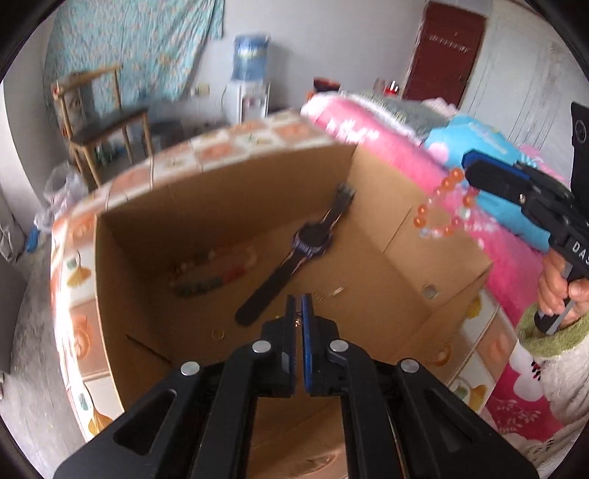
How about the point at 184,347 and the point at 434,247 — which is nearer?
the point at 184,347

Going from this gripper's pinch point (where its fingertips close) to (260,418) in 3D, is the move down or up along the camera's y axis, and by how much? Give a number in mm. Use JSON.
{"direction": "down", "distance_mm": 115}

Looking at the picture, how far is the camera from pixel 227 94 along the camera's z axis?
53.54 inches

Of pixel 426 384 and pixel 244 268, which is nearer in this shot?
pixel 426 384

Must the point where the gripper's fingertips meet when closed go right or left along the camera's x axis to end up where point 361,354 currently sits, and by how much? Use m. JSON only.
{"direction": "right", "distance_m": 0.024}

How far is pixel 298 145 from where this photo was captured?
0.447 meters

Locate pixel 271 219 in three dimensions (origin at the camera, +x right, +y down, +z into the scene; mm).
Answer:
(-28, -35, 274)

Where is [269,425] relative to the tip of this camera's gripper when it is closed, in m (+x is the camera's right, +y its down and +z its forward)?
(-0.022, 0.120, 0.024)

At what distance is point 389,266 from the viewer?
280 millimetres

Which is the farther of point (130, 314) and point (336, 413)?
point (336, 413)

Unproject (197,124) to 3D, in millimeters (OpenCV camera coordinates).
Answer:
(-753, -962, 1446)

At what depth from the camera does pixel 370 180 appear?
26.4 centimetres

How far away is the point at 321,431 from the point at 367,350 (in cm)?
9.5

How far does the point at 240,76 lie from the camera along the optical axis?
1207 mm

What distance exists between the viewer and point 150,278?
22.0 cm

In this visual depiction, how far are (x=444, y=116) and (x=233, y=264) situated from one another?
1.071m

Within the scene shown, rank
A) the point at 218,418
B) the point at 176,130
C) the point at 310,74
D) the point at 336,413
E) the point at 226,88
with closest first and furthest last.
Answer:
1. the point at 218,418
2. the point at 336,413
3. the point at 176,130
4. the point at 226,88
5. the point at 310,74

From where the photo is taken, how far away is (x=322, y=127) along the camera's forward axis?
0.575 metres

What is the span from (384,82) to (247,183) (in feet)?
4.294

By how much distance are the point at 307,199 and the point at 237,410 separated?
10.33 inches

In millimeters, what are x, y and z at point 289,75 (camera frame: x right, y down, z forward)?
(-43, -1456, 1503)

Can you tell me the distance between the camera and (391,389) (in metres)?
0.060

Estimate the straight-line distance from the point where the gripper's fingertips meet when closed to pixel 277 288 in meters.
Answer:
0.110

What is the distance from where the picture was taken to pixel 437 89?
170.1cm

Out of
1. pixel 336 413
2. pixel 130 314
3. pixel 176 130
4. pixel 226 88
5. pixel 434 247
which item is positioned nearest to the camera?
pixel 130 314

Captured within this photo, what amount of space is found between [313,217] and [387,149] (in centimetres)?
30.4

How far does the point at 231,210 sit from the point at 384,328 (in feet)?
0.684
